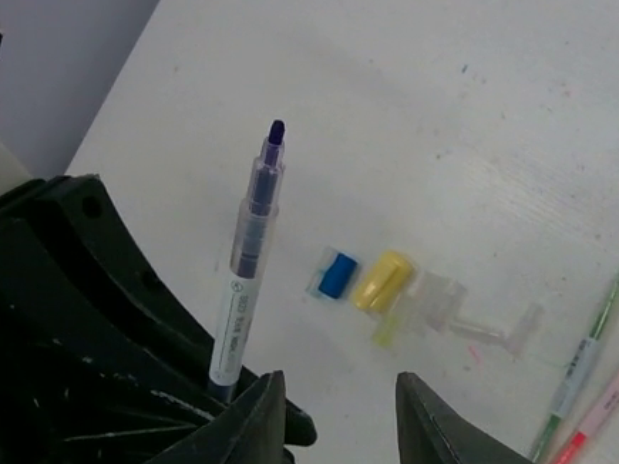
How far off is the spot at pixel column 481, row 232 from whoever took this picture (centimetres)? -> That's 35.5 centimetres.
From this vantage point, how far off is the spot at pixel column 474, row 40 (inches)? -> It's 15.3 inches away.
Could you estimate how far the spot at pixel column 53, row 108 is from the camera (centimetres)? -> The camera is 64.6 centimetres from the spot at pixel column 53, row 108.
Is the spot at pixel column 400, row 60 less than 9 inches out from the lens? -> No
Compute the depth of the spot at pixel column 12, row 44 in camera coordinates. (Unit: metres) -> 0.587 metres or so.
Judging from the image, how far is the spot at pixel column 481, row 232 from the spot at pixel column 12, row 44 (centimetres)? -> Looks like 50.3 centimetres.
